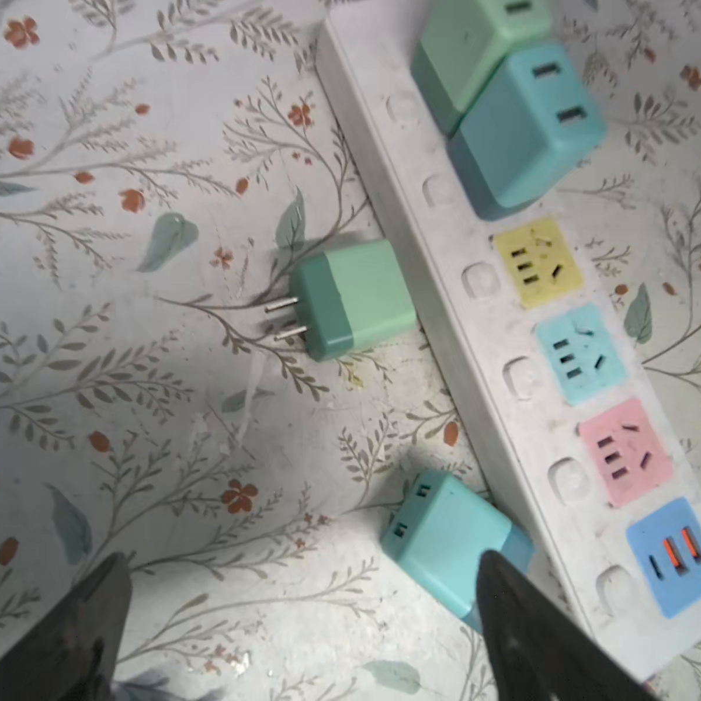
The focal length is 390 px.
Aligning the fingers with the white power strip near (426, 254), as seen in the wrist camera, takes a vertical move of 4.5 centimeters up.
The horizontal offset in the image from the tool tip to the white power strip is 5.7 centimeters to the right.
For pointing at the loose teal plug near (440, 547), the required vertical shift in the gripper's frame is down.
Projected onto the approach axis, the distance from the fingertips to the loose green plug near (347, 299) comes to 9.5 centimeters.
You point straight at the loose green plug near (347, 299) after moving 2.1 centimeters to the right and 3.1 centimeters up.
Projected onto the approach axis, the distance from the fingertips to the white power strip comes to 11.0 centimeters.
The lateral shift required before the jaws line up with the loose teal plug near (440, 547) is 5.4 centimeters to the right.
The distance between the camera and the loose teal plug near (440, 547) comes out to 15.2 centimeters.
